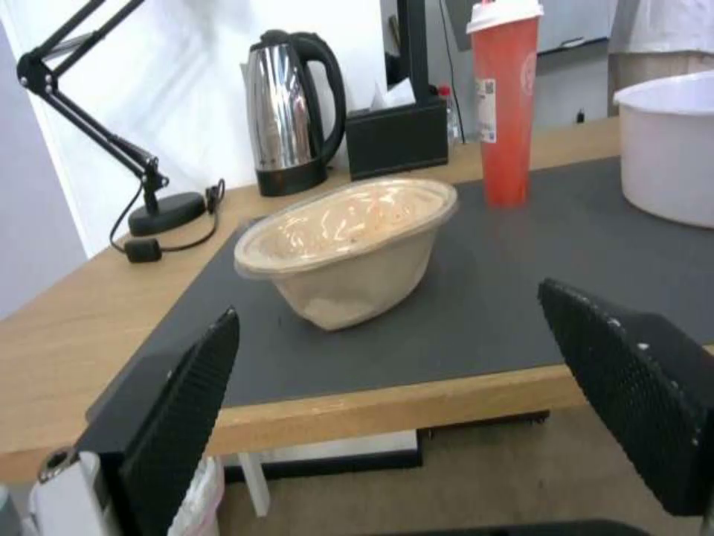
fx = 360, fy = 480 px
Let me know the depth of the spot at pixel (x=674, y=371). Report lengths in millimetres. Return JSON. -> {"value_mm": 74}
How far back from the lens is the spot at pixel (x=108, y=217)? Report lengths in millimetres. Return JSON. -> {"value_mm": 931}
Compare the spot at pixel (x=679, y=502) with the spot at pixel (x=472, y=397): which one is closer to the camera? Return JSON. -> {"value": "spot at pixel (x=679, y=502)"}
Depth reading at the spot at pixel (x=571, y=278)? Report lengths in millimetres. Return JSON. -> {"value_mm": 317}
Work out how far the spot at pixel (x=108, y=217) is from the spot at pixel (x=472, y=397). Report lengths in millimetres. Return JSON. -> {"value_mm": 1031}
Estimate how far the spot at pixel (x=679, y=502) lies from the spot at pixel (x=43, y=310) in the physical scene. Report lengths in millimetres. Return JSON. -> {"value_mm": 626}
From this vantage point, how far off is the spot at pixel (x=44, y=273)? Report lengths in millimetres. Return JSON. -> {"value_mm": 858}
